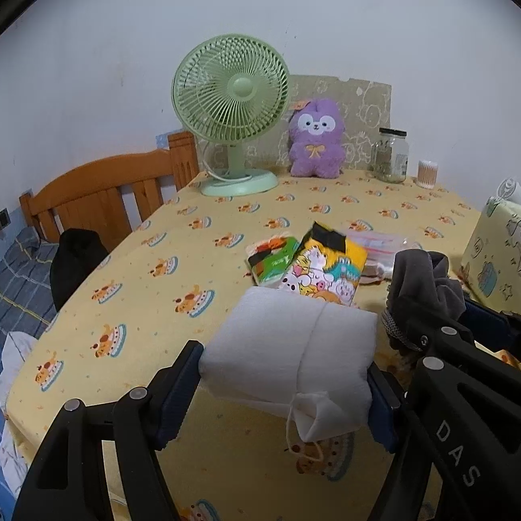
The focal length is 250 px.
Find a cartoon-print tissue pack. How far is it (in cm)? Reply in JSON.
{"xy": [325, 270], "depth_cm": 16.5}
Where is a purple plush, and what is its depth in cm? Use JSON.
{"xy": [316, 127], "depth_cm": 50.8}
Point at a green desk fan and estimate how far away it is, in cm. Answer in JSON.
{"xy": [229, 89], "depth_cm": 30.8}
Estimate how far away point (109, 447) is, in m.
0.105
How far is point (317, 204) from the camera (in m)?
0.409
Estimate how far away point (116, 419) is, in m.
0.057
